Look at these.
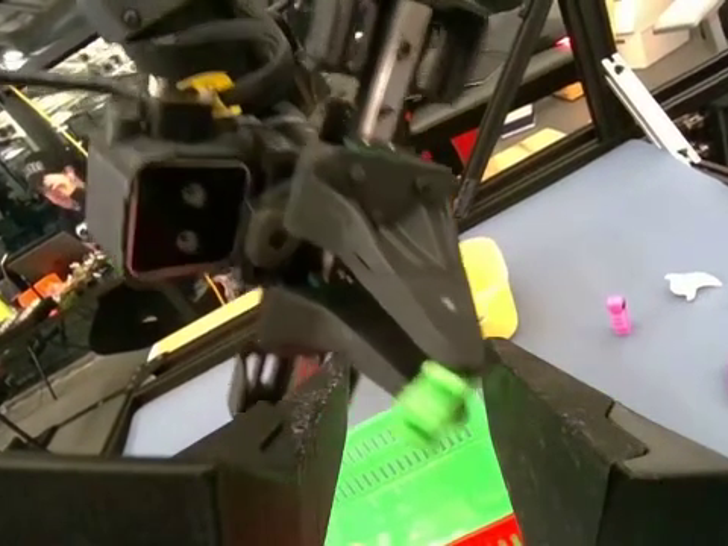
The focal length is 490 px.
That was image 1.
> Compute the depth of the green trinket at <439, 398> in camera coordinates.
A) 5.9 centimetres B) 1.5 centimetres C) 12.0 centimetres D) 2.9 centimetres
C) 12.0 centimetres
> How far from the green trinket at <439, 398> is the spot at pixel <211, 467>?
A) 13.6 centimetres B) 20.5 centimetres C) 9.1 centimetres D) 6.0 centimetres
C) 9.1 centimetres
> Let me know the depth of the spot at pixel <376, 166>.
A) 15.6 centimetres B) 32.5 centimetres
A) 15.6 centimetres
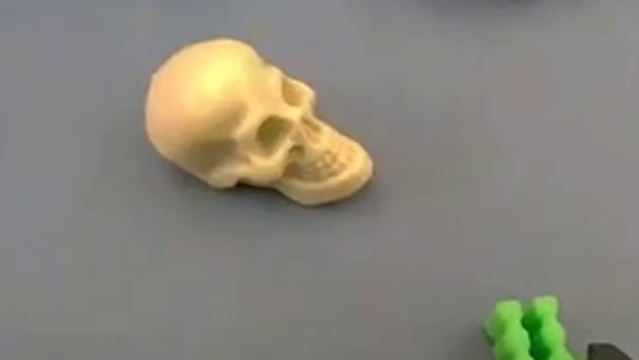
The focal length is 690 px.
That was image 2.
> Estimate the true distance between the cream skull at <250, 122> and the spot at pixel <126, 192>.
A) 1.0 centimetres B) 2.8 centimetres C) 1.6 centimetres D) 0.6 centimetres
B) 2.8 centimetres
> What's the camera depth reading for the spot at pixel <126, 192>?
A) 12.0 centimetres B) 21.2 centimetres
A) 12.0 centimetres
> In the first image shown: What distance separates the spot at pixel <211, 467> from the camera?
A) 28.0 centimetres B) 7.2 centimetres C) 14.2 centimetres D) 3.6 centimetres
D) 3.6 centimetres
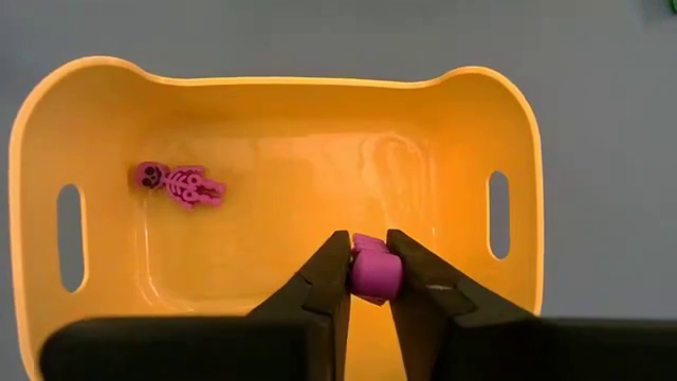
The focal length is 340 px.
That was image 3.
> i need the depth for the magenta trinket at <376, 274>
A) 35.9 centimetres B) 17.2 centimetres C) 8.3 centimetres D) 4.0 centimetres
C) 8.3 centimetres
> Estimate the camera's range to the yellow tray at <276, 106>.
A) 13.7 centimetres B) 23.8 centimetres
A) 13.7 centimetres
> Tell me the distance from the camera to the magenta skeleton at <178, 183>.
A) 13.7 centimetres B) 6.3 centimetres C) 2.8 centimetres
A) 13.7 centimetres
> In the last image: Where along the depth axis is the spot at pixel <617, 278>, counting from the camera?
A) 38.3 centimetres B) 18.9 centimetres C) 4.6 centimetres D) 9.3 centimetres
B) 18.9 centimetres
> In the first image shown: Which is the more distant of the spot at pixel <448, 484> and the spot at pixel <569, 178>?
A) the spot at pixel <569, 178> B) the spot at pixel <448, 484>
A) the spot at pixel <569, 178>
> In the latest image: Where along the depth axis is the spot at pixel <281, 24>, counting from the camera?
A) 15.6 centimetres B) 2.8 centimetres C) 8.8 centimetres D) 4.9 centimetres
A) 15.6 centimetres
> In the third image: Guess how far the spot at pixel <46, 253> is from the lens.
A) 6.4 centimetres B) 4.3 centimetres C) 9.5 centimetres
C) 9.5 centimetres
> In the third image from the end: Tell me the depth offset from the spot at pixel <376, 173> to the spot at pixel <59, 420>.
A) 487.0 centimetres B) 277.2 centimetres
B) 277.2 centimetres
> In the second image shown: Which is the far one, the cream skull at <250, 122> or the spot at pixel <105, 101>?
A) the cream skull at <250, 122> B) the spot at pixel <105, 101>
B) the spot at pixel <105, 101>
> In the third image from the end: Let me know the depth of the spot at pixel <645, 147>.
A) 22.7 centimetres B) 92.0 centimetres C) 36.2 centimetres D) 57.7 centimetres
D) 57.7 centimetres
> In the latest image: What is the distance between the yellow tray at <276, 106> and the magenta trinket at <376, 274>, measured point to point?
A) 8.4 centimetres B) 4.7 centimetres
A) 8.4 centimetres
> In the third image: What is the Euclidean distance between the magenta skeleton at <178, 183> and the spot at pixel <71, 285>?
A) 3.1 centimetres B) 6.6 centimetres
B) 6.6 centimetres
